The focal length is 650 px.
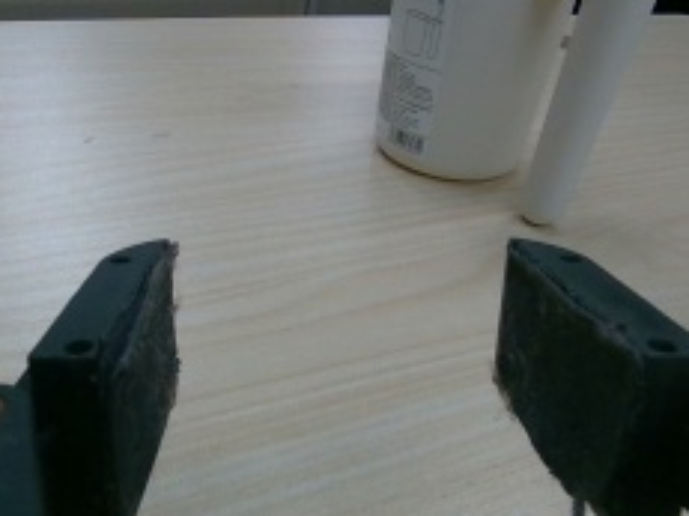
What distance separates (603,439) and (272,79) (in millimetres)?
323

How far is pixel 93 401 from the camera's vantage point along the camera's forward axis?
0.067m

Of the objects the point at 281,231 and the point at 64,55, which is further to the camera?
the point at 64,55

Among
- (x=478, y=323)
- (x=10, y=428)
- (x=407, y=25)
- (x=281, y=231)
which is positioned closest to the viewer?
(x=10, y=428)

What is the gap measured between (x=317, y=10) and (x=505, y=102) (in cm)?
144.1

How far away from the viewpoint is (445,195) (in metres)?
0.275

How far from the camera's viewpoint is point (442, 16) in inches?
9.61

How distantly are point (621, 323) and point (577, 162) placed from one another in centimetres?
18.0

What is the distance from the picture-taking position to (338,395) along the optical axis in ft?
0.554

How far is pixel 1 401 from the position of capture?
2.54 inches

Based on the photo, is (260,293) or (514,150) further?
(514,150)

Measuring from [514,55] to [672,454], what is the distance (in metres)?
0.204

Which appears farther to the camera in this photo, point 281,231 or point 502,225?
point 502,225

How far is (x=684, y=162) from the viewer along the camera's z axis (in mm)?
343

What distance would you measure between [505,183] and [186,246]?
0.150 meters

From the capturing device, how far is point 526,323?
9.7cm

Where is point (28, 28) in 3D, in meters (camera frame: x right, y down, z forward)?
(-0.200, -0.146, 0.387)

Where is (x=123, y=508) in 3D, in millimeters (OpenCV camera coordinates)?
(-25, 29, 72)

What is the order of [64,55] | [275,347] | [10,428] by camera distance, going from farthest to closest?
1. [64,55]
2. [275,347]
3. [10,428]

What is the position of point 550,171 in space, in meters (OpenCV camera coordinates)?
(0.076, -0.033, 0.248)

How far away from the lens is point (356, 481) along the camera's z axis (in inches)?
5.81

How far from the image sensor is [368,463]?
0.152 meters

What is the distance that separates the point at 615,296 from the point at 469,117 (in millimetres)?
190
